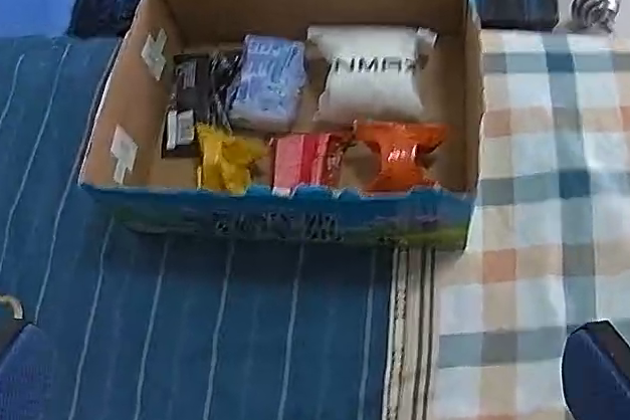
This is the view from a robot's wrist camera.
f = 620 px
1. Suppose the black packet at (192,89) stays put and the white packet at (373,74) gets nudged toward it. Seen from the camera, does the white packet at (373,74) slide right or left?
left
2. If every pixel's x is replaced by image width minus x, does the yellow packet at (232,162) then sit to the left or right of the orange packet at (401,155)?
right
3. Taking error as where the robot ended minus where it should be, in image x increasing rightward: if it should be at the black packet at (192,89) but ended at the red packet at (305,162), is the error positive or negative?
positive
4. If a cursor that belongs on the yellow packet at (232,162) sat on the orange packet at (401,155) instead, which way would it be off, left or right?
right
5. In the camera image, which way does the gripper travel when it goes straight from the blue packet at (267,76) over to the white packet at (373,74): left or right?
right
